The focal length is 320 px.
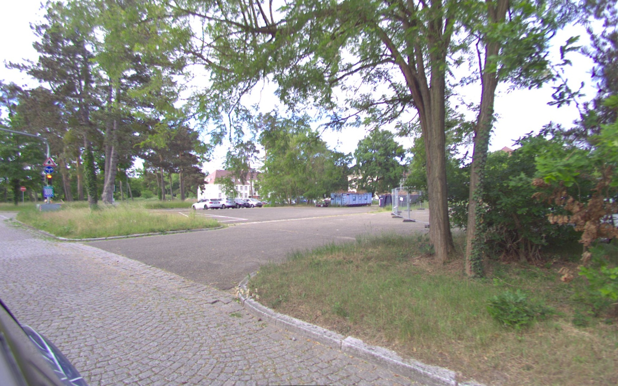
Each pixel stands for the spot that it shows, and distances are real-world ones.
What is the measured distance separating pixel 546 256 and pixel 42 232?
793 inches

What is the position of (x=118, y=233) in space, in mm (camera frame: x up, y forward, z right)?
(-1660, 13140, -7583)

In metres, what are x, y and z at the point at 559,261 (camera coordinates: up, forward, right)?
(-1.28, 6.13, 4.87)

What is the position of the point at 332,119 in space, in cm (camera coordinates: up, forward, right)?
(152, 697, 63)

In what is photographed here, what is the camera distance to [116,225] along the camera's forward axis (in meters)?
13.9

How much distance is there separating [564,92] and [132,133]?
29818mm

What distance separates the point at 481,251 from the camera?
6.21 meters

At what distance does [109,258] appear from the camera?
29.5 feet

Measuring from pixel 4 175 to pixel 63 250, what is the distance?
54693mm

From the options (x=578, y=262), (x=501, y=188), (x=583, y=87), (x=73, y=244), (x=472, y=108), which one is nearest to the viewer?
(x=583, y=87)

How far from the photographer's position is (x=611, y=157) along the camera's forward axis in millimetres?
2739

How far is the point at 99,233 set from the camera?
13.1 meters

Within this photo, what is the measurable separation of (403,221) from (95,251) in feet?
51.4

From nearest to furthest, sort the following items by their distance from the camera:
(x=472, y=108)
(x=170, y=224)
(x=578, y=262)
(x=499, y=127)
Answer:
(x=499, y=127) < (x=578, y=262) < (x=472, y=108) < (x=170, y=224)

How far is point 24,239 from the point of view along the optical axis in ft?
43.7

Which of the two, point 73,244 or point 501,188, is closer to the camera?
point 501,188

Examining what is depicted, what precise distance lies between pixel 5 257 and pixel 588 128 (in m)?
14.1

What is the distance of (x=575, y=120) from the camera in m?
7.09

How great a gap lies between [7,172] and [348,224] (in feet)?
178

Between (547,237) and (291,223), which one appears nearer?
(547,237)

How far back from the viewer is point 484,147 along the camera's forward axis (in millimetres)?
5013

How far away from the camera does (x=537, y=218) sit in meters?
5.88

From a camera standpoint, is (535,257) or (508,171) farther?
(535,257)
